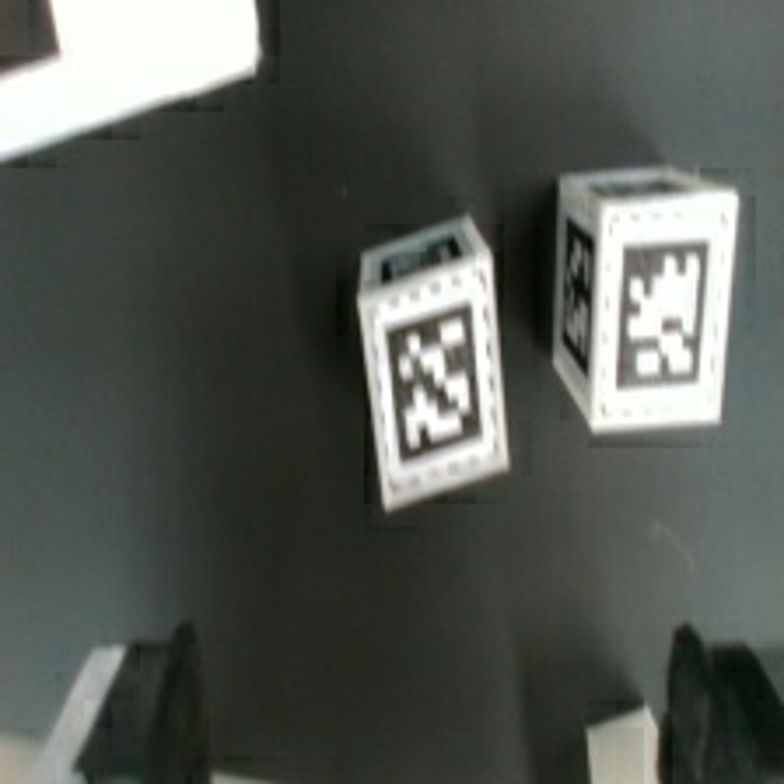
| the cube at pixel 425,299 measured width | 3.0 centimetres |
